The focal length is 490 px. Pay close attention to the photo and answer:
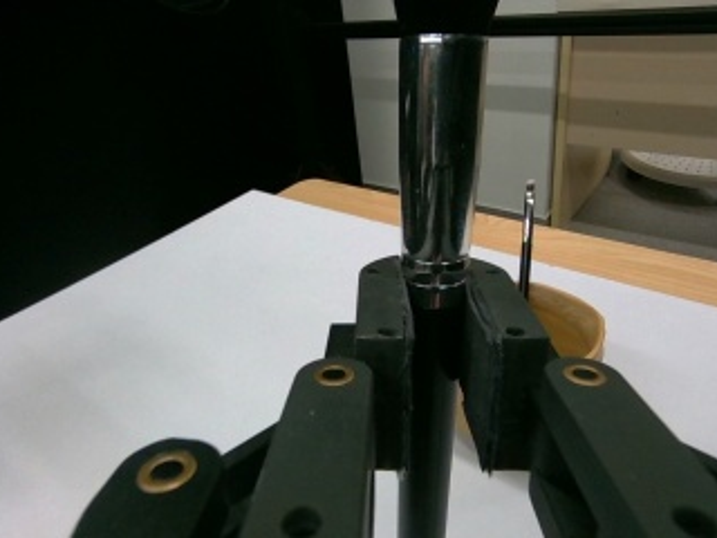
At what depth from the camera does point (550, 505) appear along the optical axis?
0.221 feet

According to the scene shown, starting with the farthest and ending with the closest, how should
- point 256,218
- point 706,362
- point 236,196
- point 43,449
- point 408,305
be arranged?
point 236,196 → point 256,218 → point 43,449 → point 706,362 → point 408,305

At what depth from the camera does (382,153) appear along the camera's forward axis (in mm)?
1738

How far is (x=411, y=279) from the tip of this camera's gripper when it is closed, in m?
0.019

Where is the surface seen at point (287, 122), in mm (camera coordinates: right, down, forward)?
(-212, -447, 1495)

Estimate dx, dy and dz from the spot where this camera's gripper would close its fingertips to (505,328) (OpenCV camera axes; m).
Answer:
(0.008, 0.003, -0.036)

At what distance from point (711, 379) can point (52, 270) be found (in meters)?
1.170

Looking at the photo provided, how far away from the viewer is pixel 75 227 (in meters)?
1.087

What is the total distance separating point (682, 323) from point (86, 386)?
438mm

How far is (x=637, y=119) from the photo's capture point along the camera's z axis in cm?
125.7

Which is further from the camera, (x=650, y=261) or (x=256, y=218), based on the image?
(x=256, y=218)

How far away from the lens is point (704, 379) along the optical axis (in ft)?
0.948

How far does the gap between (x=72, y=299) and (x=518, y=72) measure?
127.0 centimetres

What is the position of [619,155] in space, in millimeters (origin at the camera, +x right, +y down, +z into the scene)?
(1070, -464, 1927)

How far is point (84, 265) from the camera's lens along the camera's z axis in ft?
3.678

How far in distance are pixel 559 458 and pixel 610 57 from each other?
4.676 ft

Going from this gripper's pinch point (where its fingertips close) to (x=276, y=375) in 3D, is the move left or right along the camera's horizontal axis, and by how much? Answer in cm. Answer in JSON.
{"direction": "left", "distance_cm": 7.4}

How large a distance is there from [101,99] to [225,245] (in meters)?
0.749

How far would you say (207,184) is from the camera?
1.324 metres

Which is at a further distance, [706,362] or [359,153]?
[359,153]

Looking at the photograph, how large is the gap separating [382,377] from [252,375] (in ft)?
0.983

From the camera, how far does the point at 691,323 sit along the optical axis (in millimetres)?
329

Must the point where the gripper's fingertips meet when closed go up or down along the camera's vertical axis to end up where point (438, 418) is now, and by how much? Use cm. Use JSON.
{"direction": "down", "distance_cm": 2.4}

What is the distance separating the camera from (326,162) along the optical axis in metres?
1.611

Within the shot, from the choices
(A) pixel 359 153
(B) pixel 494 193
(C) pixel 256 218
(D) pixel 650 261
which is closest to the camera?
(D) pixel 650 261

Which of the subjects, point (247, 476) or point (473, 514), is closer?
point (247, 476)

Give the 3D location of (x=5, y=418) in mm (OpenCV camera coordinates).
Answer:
(-250, 106, 359)
